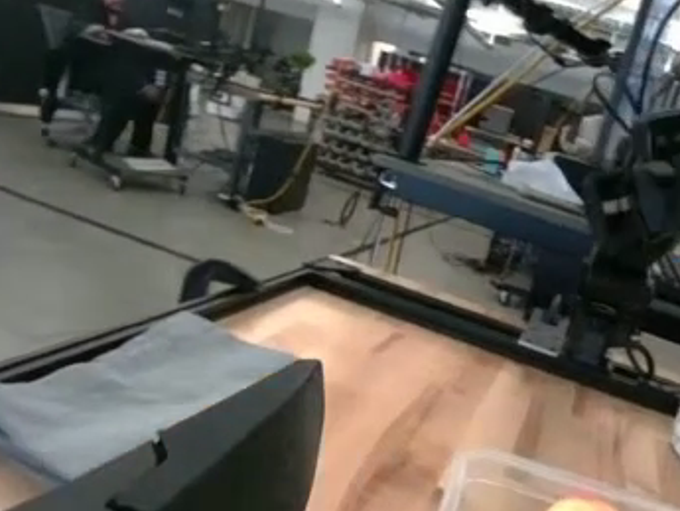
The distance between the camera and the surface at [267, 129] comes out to 4.7 m.
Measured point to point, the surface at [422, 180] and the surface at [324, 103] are 3.6 m apart.
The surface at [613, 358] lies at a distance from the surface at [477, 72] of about 3.6 m.
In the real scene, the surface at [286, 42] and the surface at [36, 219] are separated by 2.5 m, point to point.
